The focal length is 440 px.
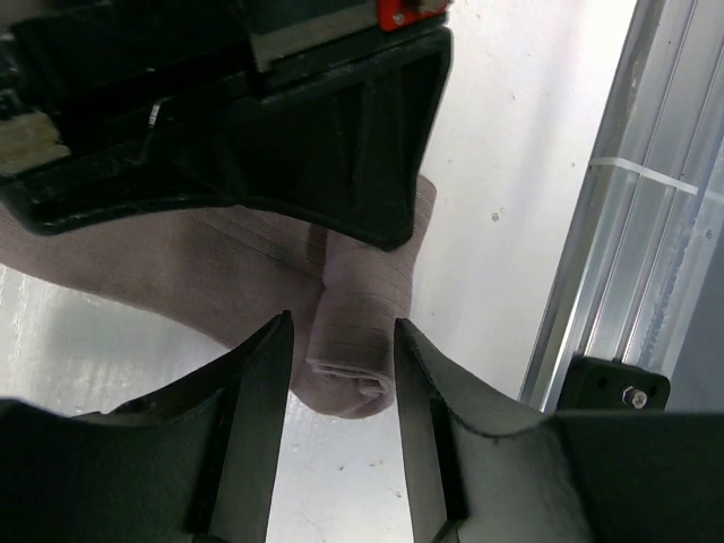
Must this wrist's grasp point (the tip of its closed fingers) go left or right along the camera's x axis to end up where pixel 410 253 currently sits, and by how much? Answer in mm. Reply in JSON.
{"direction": "right", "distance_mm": 26}

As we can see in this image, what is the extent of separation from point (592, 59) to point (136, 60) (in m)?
0.220

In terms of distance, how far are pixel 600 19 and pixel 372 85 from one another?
172 mm

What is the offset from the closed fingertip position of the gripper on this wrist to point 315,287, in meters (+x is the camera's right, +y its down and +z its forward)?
(-0.013, -0.012, 0.034)

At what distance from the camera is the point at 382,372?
0.537 ft

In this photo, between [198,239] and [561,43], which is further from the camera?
[561,43]

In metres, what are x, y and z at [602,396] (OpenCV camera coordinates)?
(0.133, 0.067, 0.241)

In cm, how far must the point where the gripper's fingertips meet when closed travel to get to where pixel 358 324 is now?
1.6

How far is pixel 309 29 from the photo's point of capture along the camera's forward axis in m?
0.084

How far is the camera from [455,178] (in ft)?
0.660

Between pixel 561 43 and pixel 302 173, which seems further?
pixel 561 43

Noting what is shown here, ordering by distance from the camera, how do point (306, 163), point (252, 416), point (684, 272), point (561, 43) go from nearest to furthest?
1. point (252, 416)
2. point (306, 163)
3. point (561, 43)
4. point (684, 272)

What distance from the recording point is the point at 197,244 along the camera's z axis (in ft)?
0.551

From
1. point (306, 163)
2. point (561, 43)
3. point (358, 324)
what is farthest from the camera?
point (561, 43)

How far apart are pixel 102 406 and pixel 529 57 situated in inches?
9.32

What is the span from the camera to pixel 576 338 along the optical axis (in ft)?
0.780

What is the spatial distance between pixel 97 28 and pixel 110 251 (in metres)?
0.113

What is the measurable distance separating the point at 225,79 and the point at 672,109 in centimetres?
25.0

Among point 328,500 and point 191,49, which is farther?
point 328,500

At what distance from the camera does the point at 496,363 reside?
226mm

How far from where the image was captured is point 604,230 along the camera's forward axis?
0.761 ft

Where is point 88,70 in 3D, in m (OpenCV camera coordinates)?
(-0.040, -0.030, 0.065)

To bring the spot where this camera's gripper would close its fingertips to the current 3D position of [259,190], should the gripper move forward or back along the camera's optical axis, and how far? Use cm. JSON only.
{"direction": "back", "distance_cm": 3.6}

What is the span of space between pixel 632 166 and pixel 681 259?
66 millimetres

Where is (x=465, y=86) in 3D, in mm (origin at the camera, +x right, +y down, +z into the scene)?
(47, -83, 195)

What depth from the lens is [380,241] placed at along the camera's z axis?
158 millimetres

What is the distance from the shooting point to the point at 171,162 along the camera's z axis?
0.090 metres
